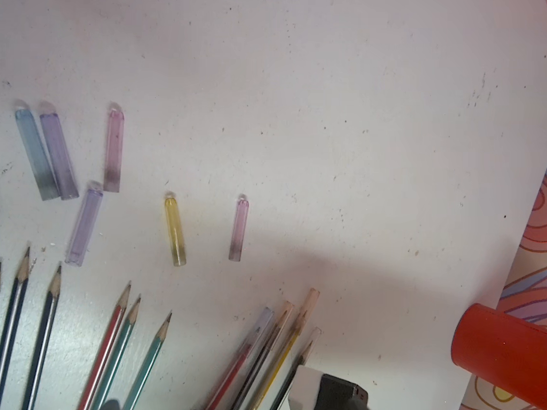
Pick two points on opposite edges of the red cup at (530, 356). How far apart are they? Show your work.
Physical size ≈ 9.7 cm
Opposite edges: (514, 395), (543, 328)
Size in the image = √((543 - 514)² + (395 - 328)²) = 73 px
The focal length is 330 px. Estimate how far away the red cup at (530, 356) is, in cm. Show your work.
Depth = focal length × physical size / size in the image = 330 × 9.7 / 73 = 43.8 cm
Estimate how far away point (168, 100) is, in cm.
22.3
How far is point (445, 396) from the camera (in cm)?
54.9
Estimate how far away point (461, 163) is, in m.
0.430
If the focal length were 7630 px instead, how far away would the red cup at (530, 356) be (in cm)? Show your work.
Depth = focal length × physical size / size in the image = 7630 × 9.7 / 73 = 1013.8 cm
